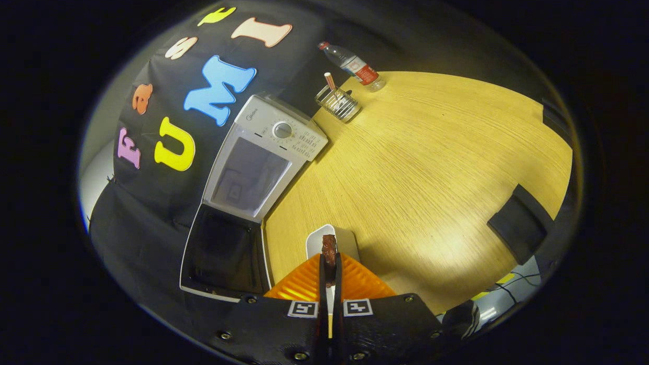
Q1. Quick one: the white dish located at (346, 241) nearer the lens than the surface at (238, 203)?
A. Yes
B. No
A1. A

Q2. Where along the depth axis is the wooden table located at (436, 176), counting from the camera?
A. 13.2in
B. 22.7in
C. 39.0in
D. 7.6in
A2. D

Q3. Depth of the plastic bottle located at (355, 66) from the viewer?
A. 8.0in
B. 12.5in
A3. B

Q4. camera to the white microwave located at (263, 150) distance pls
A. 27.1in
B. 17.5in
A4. B

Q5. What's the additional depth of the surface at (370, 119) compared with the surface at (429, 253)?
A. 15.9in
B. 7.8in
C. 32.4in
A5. B

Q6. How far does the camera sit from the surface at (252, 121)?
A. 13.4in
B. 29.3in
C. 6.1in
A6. A

